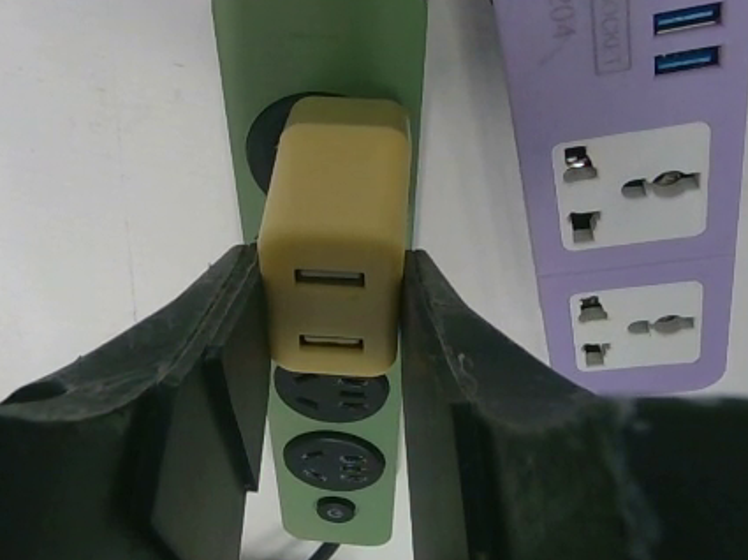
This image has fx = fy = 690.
Input: If I'm looking through this camera, how far away is the yellow plug at 335,219?
a: 0.19m b: 0.11m
Output: b
Input: The length of the yellow plug at 335,219 is what?
a: 0.08m b: 0.05m
Output: b
